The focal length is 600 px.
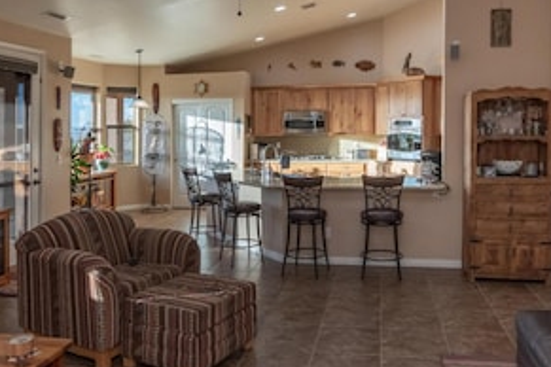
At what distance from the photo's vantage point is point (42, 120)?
21.9 feet

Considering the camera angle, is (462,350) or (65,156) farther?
(65,156)

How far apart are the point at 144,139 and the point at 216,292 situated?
767cm

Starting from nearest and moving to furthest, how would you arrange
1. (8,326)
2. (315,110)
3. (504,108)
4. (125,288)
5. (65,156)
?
(125,288)
(8,326)
(504,108)
(65,156)
(315,110)

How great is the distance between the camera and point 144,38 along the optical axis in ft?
27.8

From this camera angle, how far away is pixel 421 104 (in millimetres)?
9026

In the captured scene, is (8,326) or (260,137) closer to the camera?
(8,326)

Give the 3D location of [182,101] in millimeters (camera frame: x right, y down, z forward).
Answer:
(-1641, -1467, 10815)

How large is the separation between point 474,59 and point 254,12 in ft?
10.5

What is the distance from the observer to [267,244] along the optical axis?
6.72m

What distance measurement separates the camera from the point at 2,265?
5702mm

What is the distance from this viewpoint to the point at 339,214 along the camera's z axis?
634cm

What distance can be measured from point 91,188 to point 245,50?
375 cm

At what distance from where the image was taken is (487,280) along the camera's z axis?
18.8 ft

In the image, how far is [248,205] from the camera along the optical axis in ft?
22.4

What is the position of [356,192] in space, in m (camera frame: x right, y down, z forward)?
(0.86, 0.09, 6.31)

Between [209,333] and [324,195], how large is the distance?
3.14 metres

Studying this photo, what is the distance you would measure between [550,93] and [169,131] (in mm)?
7027

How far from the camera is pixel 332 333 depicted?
14.0 ft

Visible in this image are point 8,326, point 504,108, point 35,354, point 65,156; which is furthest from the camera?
point 65,156

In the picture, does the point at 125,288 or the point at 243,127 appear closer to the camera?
the point at 125,288

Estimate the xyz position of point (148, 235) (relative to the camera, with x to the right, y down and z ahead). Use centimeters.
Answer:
(-95, 39, 460)

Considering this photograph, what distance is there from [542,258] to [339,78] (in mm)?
5801
